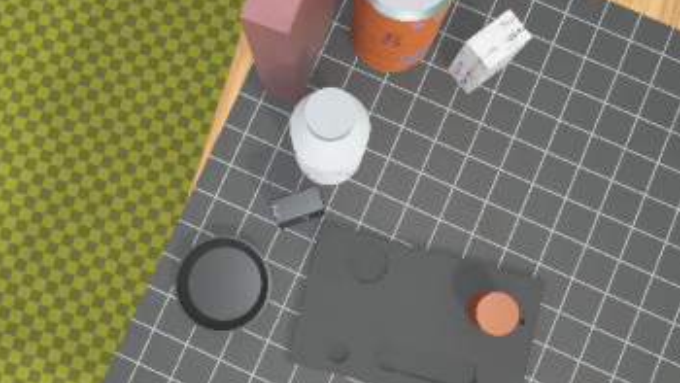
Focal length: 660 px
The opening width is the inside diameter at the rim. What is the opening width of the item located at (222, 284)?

6.9cm

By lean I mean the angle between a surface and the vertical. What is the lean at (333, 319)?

90°

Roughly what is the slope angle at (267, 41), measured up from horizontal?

90°

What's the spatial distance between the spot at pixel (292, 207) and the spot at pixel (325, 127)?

9.2cm

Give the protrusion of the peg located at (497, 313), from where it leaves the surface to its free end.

3.3cm

